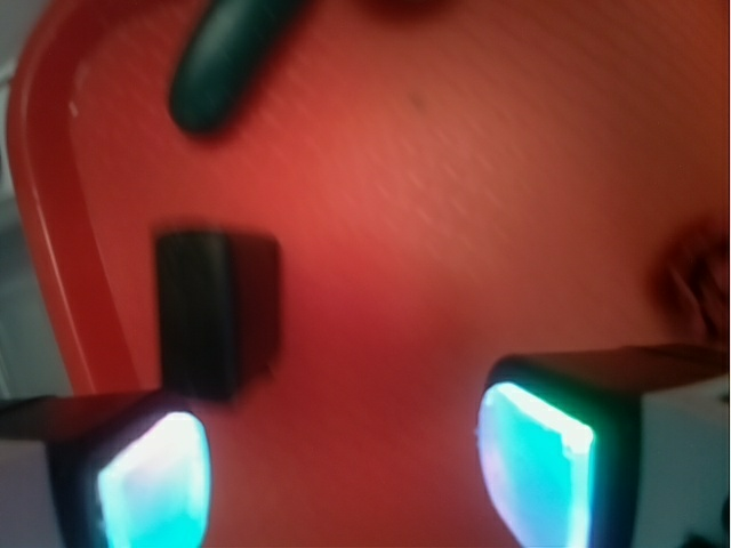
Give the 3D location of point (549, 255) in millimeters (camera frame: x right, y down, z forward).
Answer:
(68, -8, 125)

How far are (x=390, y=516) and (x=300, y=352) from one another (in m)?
0.07

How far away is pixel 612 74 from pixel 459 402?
123 millimetres

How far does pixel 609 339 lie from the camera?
0.413 ft

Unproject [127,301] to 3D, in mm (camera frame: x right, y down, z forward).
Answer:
(-84, 9, 140)

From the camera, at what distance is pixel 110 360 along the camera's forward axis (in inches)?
5.36

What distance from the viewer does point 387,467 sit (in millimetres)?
139

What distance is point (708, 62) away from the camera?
0.366 feet

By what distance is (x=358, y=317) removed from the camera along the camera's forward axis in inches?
5.25

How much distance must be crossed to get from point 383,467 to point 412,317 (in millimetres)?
59

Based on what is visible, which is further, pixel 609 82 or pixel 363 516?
pixel 363 516

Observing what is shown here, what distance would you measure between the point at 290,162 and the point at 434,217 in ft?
0.17

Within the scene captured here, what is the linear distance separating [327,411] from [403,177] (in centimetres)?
8.8

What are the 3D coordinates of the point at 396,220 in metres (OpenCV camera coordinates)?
(0.017, -0.020, 0.128)

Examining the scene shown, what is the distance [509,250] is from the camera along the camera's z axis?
0.13 meters

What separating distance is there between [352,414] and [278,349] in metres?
0.04

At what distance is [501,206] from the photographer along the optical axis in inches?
4.91

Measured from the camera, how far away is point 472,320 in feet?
0.43

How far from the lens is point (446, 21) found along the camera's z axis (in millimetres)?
119
